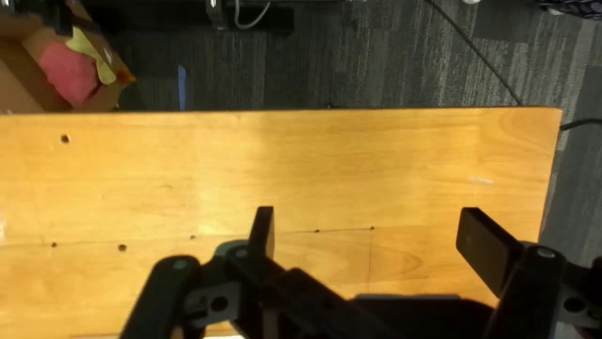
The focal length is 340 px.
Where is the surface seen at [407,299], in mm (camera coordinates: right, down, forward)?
(29, 36, 96)

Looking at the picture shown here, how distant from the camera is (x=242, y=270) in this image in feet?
0.347

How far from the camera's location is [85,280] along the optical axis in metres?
0.396

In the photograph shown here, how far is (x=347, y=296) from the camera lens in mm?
436

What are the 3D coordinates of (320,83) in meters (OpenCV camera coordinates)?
(0.064, -0.312, 1.217)

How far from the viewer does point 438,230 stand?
1.382 feet

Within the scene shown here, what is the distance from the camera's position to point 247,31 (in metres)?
1.151

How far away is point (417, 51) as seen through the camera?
4.015 feet

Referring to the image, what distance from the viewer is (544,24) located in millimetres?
1247

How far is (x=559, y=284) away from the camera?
0.092 metres

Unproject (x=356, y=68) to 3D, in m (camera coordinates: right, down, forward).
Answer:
(0.189, -0.364, 1.217)

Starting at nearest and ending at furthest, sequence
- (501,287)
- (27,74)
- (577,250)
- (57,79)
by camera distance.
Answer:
(501,287) < (27,74) < (57,79) < (577,250)

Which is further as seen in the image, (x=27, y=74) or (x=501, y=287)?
(x=27, y=74)

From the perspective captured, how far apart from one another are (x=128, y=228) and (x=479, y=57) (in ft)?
4.255

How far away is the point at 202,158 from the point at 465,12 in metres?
1.204

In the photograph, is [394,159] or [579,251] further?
[579,251]

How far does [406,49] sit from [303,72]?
1.221ft

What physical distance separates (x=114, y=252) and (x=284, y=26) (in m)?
0.972

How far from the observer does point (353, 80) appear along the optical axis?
1.227 metres

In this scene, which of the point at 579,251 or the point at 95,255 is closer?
the point at 95,255

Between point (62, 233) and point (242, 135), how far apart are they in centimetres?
22.6

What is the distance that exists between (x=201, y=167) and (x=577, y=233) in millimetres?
1726

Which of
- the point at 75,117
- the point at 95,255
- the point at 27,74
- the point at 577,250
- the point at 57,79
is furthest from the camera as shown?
the point at 577,250
